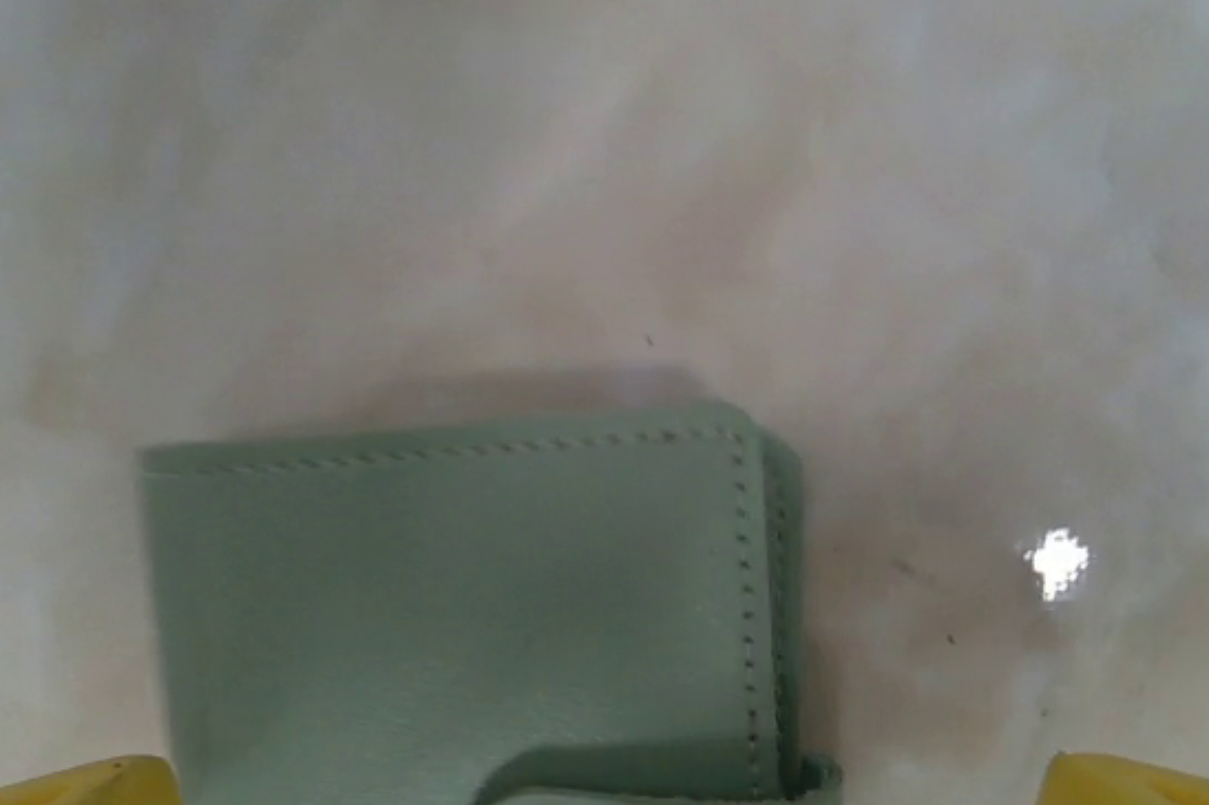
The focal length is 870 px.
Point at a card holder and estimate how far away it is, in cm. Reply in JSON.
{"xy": [482, 664], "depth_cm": 10.1}
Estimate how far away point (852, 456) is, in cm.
10.9
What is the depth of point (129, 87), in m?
0.11
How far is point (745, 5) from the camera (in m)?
0.10
